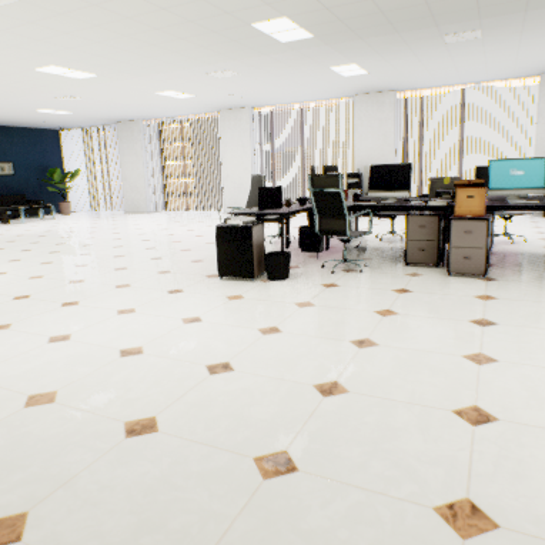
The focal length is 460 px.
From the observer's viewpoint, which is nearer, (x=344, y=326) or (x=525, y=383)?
(x=525, y=383)

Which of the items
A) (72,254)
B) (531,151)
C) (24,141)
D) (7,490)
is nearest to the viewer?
(7,490)

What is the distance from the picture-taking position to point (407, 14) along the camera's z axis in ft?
17.8

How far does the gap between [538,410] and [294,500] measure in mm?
1400

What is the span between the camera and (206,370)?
2.95 meters

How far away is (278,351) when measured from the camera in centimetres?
322

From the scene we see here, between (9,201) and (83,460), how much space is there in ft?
48.8

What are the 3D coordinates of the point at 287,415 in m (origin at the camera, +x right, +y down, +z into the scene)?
(0.07, 0.74, 2.39)

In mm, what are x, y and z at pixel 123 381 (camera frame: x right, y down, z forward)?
(-928, 671, 2828)

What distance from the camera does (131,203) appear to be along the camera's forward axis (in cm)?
1523

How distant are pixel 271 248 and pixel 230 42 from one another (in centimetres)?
308

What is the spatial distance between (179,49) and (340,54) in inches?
101

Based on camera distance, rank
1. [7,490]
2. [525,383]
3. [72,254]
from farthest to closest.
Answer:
1. [72,254]
2. [525,383]
3. [7,490]

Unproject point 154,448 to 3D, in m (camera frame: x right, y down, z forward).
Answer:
(-0.55, 0.82, 2.14)

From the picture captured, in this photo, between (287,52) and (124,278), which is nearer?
(124,278)

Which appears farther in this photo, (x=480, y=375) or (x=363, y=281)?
(x=363, y=281)

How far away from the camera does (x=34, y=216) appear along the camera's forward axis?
15.5m

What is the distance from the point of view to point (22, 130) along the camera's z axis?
14875 mm

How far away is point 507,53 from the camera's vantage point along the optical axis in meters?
7.68

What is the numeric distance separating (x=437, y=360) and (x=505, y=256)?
381cm

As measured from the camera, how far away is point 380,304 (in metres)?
4.21

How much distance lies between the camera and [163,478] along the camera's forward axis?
6.33ft

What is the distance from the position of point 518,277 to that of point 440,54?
176 inches
